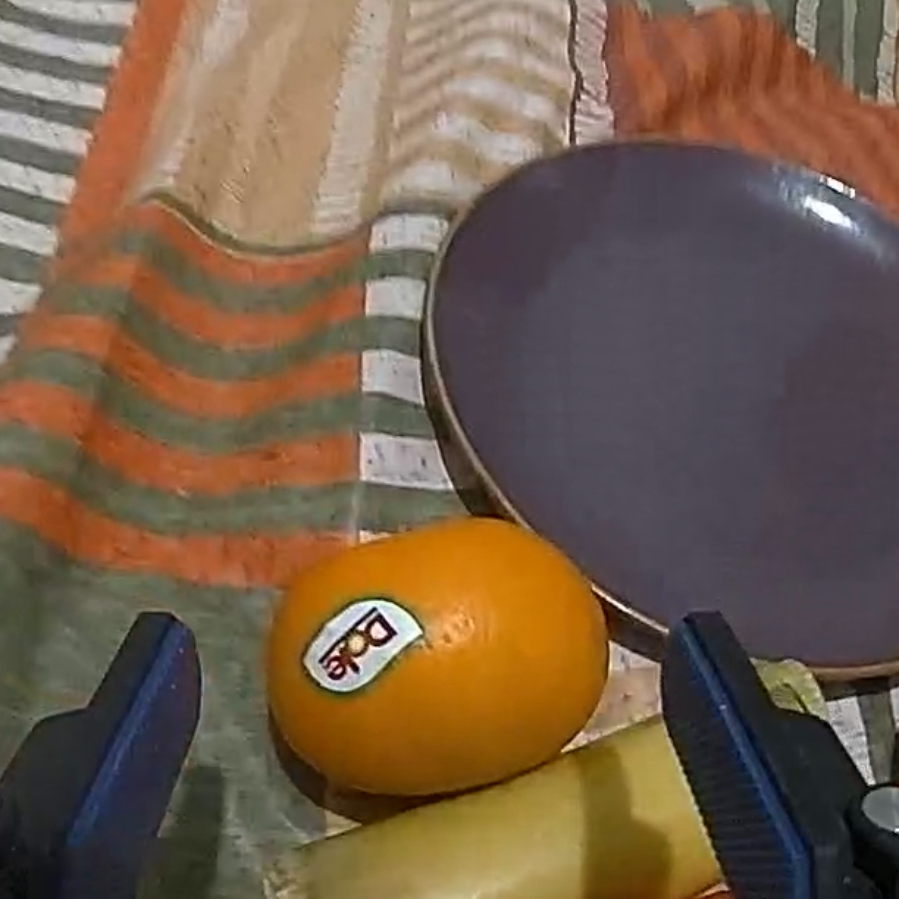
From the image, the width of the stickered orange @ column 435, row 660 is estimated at 6.1 cm.
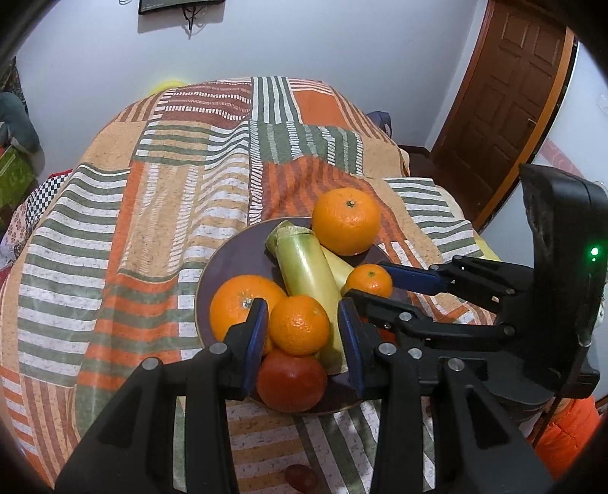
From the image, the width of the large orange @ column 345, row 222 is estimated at 6.6 cm.
